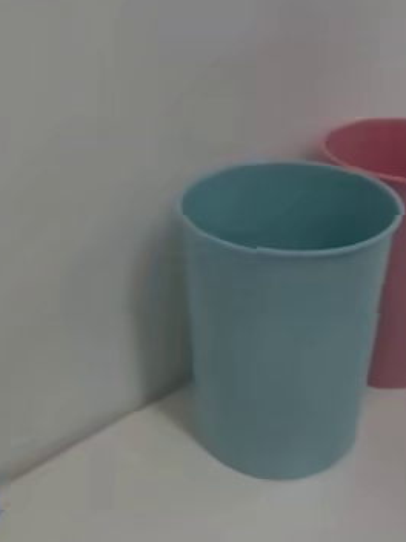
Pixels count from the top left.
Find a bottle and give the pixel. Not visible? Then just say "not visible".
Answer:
not visible
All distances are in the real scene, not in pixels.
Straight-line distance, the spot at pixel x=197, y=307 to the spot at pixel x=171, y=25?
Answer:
20.8 cm
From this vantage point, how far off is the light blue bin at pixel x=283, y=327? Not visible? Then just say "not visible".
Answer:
41.4 cm
